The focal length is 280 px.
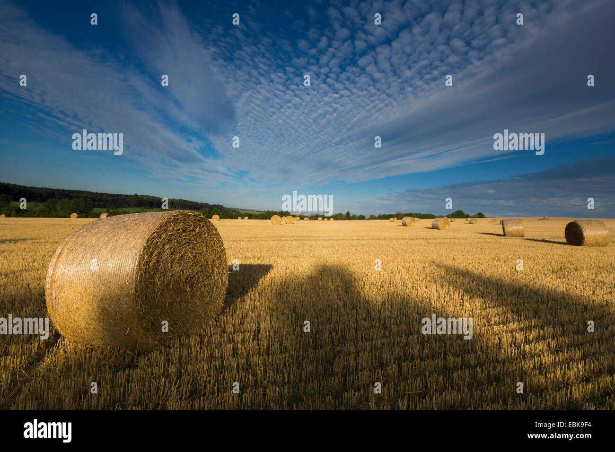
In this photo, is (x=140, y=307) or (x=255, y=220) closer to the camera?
(x=140, y=307)

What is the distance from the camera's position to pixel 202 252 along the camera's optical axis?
5.57 m

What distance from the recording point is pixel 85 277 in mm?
4020

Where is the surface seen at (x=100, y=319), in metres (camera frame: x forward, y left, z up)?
(3.92, 2.92, -1.33)

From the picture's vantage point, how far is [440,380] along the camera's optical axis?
10.7 feet

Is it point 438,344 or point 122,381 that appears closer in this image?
point 122,381

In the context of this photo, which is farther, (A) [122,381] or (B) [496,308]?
(B) [496,308]

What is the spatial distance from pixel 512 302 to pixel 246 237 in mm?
18208

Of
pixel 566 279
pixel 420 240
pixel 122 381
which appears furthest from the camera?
pixel 420 240

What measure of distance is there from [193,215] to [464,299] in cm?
627

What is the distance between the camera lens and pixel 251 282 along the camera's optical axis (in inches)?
305

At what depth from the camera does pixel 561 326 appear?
490cm

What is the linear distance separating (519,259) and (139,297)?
43.8 ft

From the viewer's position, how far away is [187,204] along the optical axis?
60812mm

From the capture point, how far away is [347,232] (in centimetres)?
2942

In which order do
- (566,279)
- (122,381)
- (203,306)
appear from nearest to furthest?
(122,381) → (203,306) → (566,279)

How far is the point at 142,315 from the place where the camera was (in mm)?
4047

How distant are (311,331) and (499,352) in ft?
9.08

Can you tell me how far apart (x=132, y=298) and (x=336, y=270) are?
21.5 feet

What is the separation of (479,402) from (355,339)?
71.5 inches

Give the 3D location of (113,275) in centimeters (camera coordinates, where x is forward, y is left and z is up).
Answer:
(399, 279, -72)

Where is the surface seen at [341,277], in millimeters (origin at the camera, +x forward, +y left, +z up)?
(8406, -1040, -1557)

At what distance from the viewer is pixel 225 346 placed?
4.05m
